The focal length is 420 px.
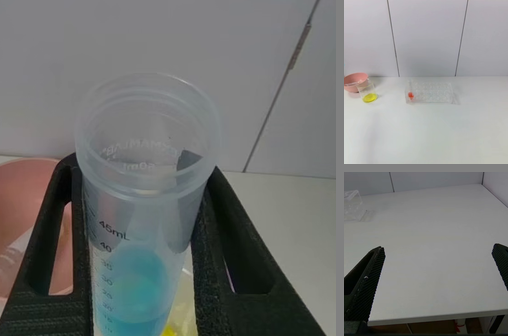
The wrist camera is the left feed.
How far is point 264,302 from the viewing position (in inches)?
3.06

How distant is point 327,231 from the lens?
490 mm

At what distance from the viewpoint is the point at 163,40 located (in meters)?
0.377

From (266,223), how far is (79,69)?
0.264 m

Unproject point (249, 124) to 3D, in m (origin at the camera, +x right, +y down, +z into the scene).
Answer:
(0.084, -0.046, 0.464)

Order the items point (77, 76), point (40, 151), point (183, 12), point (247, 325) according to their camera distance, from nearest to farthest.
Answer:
point (247, 325) < point (183, 12) < point (77, 76) < point (40, 151)

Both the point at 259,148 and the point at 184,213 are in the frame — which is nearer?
the point at 184,213

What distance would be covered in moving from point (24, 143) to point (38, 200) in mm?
92

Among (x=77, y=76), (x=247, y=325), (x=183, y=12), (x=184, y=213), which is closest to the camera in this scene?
(x=247, y=325)

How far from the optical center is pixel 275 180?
527mm

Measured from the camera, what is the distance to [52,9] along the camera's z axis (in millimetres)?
345

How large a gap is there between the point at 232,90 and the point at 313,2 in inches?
4.02

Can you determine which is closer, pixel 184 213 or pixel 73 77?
pixel 184 213

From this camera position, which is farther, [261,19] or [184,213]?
[261,19]

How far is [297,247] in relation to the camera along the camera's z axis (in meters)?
0.472

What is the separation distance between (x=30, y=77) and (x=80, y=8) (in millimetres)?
93

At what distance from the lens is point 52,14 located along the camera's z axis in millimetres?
350

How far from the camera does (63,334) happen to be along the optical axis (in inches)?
2.69

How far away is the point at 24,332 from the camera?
0.221 ft

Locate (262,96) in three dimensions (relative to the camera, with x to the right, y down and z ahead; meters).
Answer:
(0.091, -0.070, 0.435)

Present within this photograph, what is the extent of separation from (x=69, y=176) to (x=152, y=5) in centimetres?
27.4

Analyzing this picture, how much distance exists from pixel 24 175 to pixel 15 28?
13.9cm

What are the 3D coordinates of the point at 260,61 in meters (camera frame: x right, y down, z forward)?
(0.082, -0.097, 0.401)
